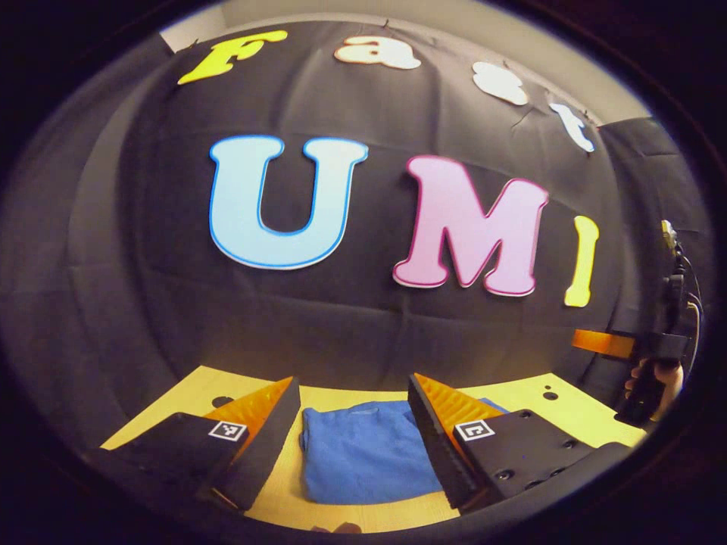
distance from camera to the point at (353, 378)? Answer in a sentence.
Along the camera's viewing axis, the point at (353, 378) is 48.1 centimetres out.
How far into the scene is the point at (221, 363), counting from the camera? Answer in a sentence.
Relative to the camera, the point at (221, 363) sits at a depth of 46.0 centimetres.
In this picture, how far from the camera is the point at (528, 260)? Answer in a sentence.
Seen from the camera, the point at (528, 260) lies at a depth of 44.5 centimetres.
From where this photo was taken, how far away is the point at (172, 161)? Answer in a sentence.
As far as I can tell, the point at (172, 161) is 36.9 centimetres from the camera.
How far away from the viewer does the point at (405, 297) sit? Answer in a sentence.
The photo places the point at (405, 297) at a depth of 44.9 centimetres.
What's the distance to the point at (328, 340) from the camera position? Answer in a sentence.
The distance between the camera and the point at (328, 340) comes out to 45.5 centimetres.
